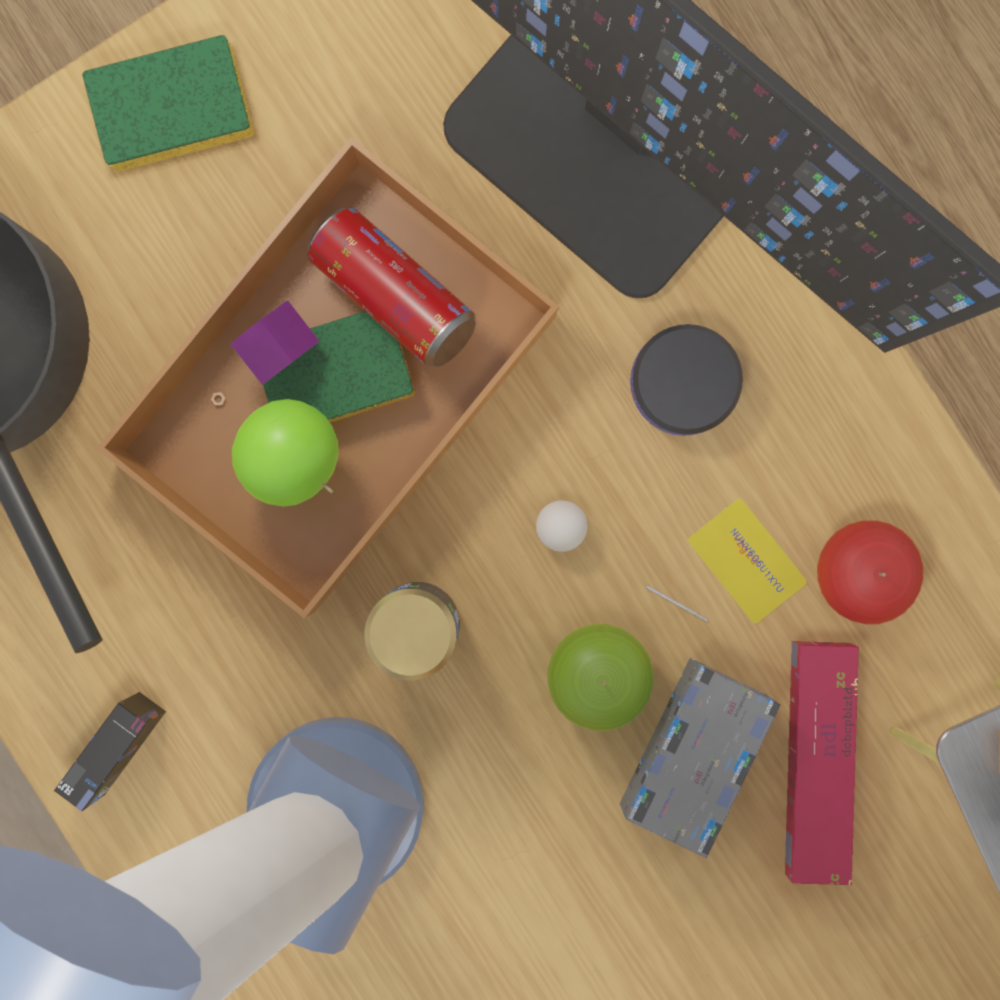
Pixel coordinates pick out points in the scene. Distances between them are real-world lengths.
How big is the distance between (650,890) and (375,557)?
0.340m

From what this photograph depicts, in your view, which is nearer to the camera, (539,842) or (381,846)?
(381,846)

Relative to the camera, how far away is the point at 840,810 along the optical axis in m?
1.313

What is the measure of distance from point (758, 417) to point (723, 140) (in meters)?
0.313

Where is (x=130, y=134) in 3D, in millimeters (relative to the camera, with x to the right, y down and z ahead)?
(-284, -281, 1319)

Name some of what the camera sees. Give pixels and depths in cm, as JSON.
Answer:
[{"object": "ball", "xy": [561, 526], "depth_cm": 131.0}, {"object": "sponge", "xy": [346, 370], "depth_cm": 131.0}]

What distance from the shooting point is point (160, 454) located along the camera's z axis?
4.421ft

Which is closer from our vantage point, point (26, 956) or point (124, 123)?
point (26, 956)

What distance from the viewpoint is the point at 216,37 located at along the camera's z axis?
4.328 feet

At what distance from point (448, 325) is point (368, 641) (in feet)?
0.774

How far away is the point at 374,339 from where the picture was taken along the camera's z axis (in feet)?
4.298

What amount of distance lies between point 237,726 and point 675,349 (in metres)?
0.452

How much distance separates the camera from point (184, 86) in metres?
1.319

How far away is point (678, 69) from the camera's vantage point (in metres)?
1.031

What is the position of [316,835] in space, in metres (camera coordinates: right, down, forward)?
(-0.112, 0.204, 1.044)

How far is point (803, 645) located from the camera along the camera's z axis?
4.311 ft

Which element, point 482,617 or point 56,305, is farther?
point 482,617

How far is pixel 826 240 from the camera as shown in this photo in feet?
3.661
